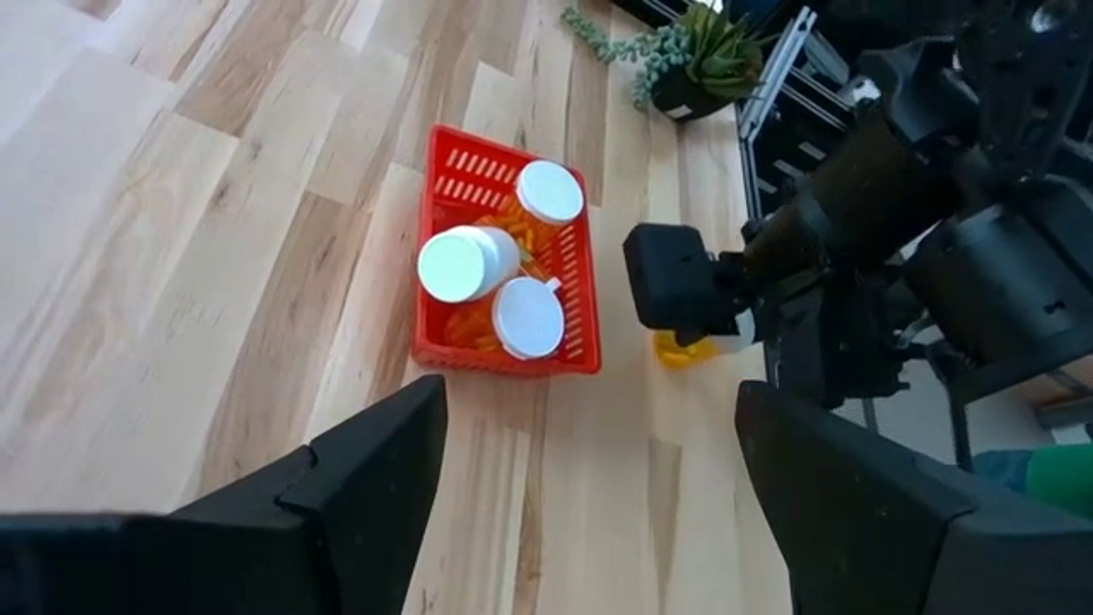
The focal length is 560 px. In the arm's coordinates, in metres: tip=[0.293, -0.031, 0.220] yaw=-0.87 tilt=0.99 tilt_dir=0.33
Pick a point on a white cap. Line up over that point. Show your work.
White cap: at (549, 188)
Spot straight below the gripper: (361, 554)
Offset right in the image: about 0.066 m
Offset up in the image: about 0.211 m
Image right, in the arm's axes = (cos(yaw), sin(yaw)) = (cos(-0.87), sin(-0.87)) = (0.645, -0.764)
Image up, in the arm's axes = (-sin(yaw), cos(yaw)) = (0.764, 0.645)
Move = offset right * image right + offset up * image up = 0.066 * (0.645, -0.764) + 0.211 * (0.764, 0.645) = (0.204, 0.086) m
New position = tip + move = (0.293, -0.031) + (0.204, 0.086) = (0.497, 0.055) m
Distance to move = sqrt(0.204^2 + 0.086^2) = 0.221 m
Lined up already (within 0.02 m)? 0.221 >= 0.02, so no
